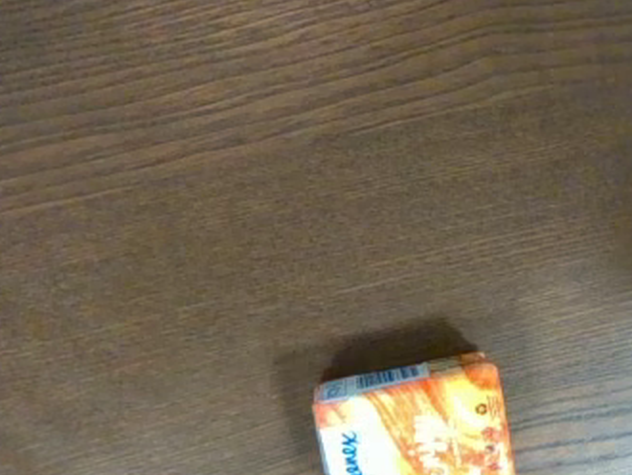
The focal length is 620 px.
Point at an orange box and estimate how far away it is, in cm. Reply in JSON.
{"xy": [410, 422], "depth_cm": 24.8}
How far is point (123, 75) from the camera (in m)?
0.24
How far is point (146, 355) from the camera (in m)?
0.26
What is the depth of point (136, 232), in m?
0.25
